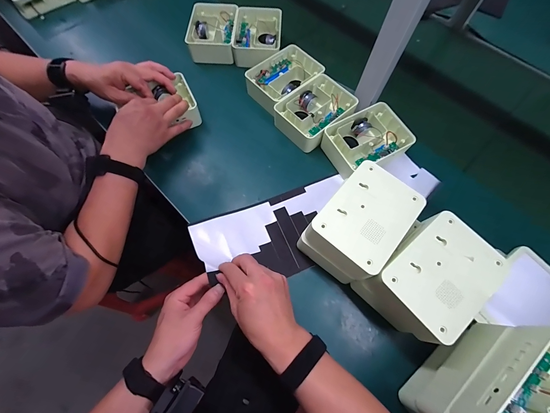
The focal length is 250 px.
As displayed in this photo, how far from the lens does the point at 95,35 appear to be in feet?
2.156

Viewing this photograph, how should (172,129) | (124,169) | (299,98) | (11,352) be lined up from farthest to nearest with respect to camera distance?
(11,352)
(299,98)
(172,129)
(124,169)

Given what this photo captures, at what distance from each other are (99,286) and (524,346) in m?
0.518

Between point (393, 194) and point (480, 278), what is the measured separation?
140mm

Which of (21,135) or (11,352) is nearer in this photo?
(21,135)

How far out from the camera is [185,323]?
338 mm

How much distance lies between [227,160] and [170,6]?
0.527 metres

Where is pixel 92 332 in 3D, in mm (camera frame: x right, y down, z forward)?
(-836, 577, 1142)

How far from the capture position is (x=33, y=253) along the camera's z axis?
11.21 inches

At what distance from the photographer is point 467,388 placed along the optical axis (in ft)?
0.836

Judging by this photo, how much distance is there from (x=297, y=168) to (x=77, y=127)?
1.405 ft

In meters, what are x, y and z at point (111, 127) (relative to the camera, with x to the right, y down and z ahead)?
(-0.263, -0.128, 0.400)

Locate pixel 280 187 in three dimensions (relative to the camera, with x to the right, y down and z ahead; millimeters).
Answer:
(11, -36, 467)

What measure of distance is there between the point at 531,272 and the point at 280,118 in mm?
463

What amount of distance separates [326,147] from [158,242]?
0.461 m

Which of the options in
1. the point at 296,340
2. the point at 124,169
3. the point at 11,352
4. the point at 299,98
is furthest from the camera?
the point at 11,352

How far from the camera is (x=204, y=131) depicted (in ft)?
1.723

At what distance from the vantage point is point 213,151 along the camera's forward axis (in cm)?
50.1

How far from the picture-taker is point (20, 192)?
298 millimetres

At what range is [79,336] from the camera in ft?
3.639

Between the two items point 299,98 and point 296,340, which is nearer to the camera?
point 296,340

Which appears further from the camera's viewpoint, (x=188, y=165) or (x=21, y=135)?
(x=188, y=165)

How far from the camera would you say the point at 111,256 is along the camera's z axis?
370mm
